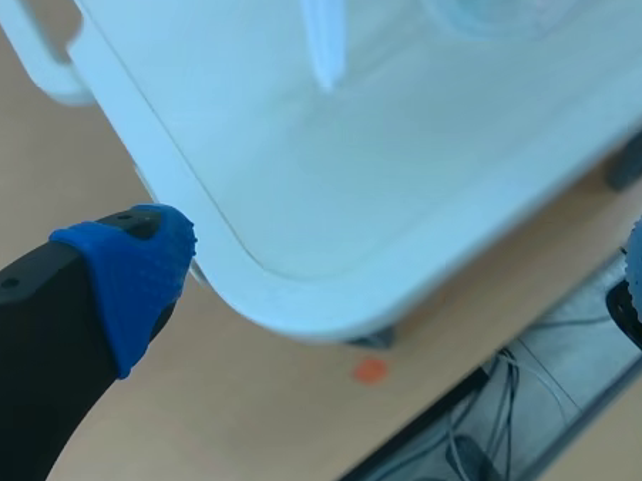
is point 406,194 more distant from the lens than point 91,302
Yep.
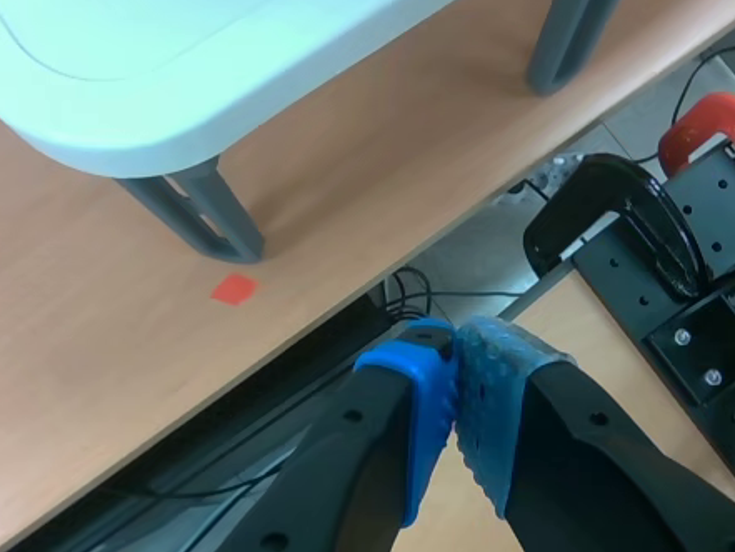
is point 365,474 more distant from the lens than point 577,124
Nope.
